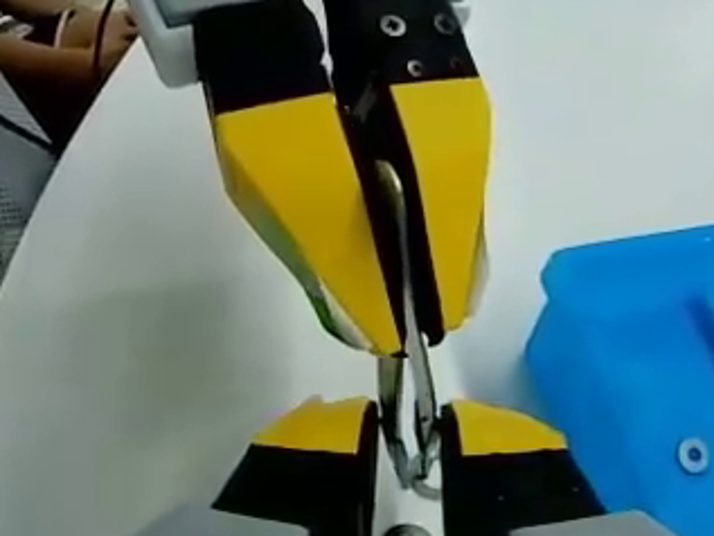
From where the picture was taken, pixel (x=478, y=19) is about 0.41 meters away.
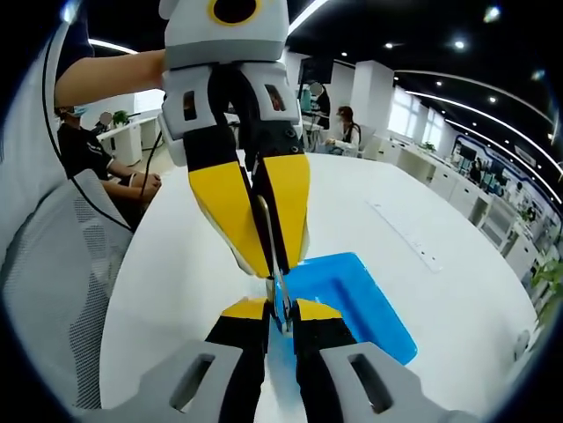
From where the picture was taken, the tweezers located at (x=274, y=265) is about 0.07 meters away.
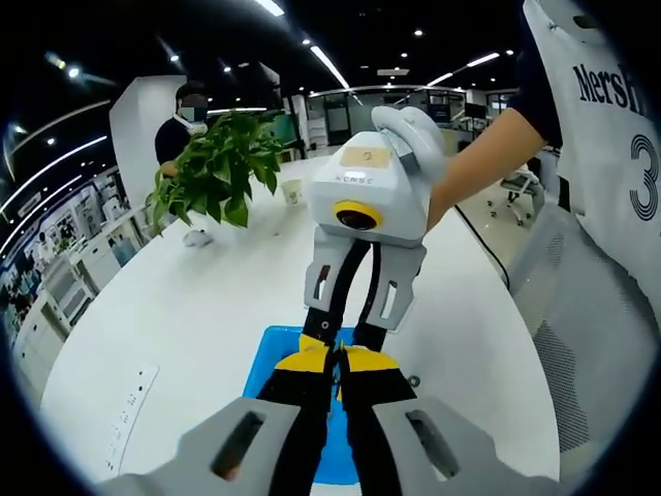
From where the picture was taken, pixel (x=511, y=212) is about 1.95 meters away.
